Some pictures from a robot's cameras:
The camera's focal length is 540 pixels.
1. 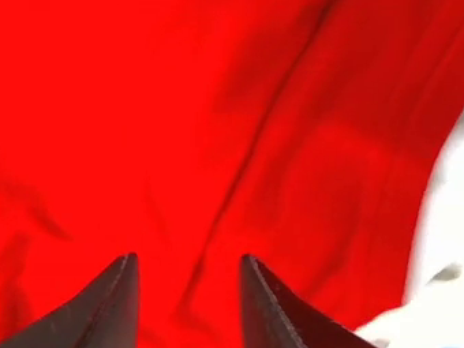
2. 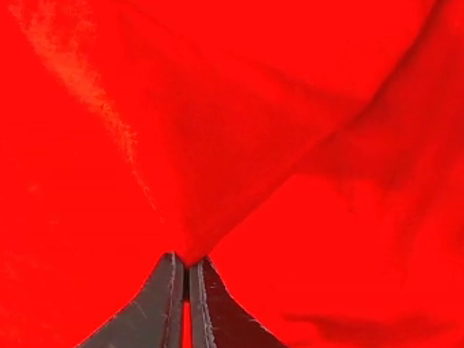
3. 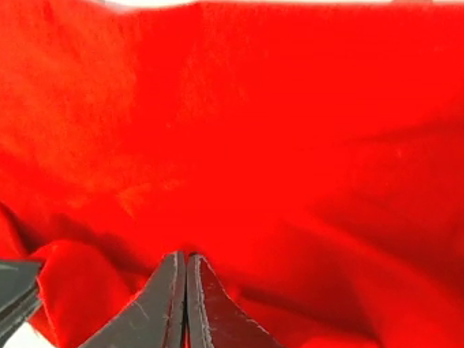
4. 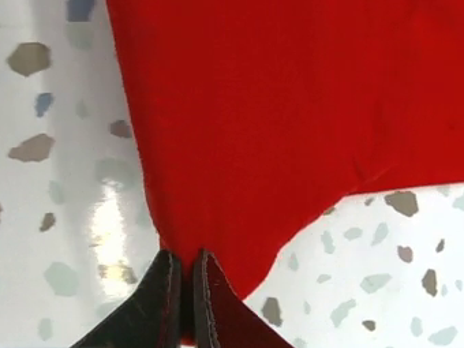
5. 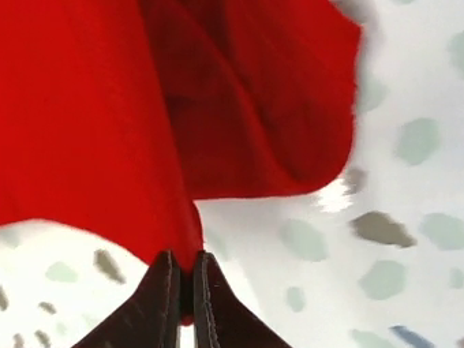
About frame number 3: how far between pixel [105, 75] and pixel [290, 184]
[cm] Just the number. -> 9.2
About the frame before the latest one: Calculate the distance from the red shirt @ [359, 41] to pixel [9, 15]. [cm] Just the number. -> 16.9
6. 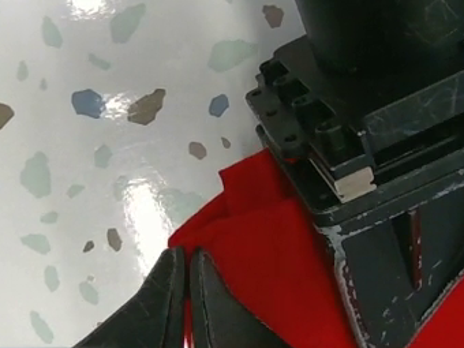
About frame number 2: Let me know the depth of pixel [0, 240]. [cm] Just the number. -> 32.6
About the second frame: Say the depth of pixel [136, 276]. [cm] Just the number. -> 28.1
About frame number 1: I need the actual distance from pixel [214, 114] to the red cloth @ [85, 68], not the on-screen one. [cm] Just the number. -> 5.4
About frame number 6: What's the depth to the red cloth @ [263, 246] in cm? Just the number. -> 14.9
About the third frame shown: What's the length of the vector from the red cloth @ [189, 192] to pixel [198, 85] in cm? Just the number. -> 4.2
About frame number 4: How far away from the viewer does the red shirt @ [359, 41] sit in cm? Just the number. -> 28.0
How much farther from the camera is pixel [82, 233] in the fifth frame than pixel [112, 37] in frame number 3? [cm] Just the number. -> 3.8
